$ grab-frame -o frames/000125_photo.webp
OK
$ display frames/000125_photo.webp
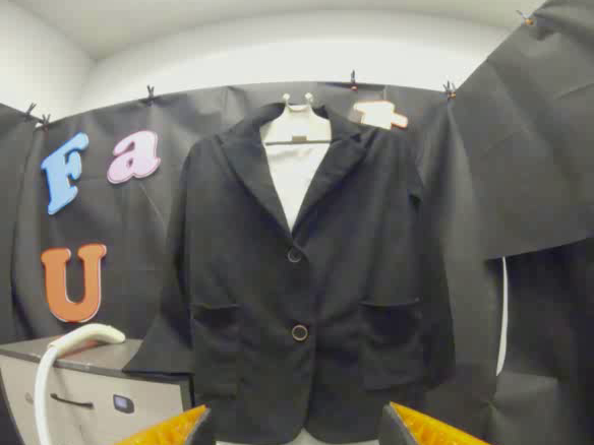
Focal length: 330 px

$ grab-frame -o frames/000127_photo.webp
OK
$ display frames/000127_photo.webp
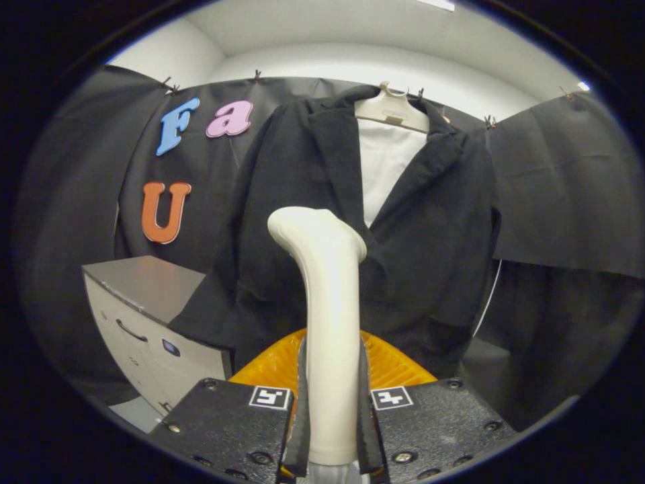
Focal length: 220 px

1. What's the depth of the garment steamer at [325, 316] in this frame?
roughly 105 mm
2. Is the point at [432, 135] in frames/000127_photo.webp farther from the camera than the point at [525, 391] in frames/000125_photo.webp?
no
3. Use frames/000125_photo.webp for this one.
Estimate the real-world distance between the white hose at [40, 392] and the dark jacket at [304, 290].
roughly 532 mm
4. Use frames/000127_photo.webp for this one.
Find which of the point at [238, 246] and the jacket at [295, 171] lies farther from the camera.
the point at [238, 246]
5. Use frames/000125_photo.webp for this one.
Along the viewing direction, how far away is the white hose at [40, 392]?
roughly 366 mm
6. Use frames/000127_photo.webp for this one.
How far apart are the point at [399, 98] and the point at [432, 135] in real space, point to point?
roughly 123 mm
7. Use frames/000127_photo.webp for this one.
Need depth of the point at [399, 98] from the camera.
roughly 289 mm
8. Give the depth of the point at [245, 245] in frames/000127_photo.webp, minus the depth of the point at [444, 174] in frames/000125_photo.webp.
-799 mm
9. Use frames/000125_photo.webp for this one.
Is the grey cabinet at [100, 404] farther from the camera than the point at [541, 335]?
no
